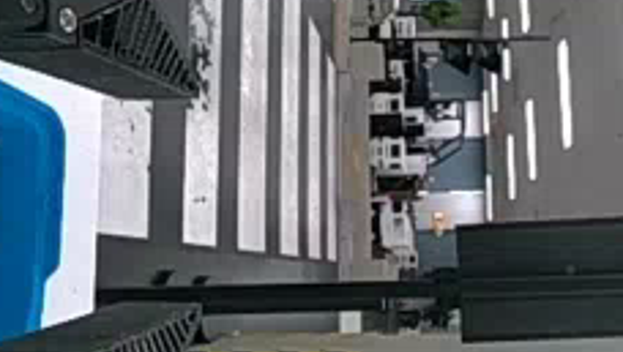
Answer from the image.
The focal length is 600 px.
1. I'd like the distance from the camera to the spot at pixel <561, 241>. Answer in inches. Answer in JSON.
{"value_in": 64.1}
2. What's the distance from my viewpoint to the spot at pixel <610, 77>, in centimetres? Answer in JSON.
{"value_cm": 443.4}
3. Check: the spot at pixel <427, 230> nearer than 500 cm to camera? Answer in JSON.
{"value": false}
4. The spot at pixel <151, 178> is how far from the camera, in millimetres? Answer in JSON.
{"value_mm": 2468}
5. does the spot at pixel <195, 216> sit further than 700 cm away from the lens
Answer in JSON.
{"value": false}
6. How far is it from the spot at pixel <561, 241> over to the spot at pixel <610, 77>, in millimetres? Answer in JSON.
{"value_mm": 3392}
